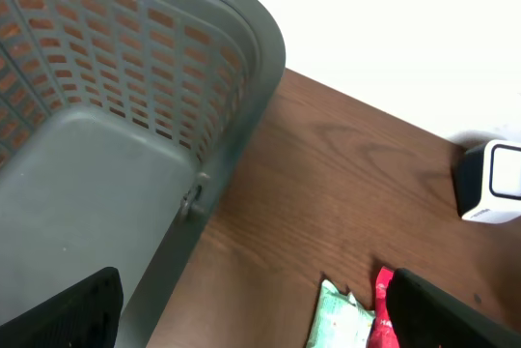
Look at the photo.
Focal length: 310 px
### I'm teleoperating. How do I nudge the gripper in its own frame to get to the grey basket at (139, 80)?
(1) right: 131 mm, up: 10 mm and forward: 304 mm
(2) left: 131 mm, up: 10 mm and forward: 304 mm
2

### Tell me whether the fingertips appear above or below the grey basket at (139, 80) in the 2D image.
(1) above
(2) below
2

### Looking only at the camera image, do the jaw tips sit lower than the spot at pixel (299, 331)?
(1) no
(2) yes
1

